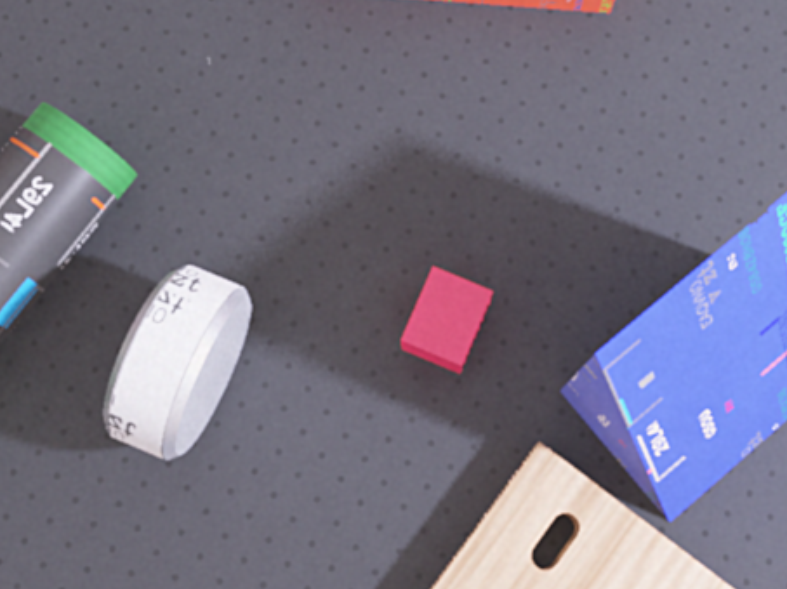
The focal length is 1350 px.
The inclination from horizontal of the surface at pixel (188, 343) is 9°.
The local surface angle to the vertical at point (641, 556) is 90°.
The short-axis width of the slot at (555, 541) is 0.5 inches.
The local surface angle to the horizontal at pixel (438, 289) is 0°.
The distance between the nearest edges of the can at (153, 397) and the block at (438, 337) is 2.9 inches.
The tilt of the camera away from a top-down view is 10°.
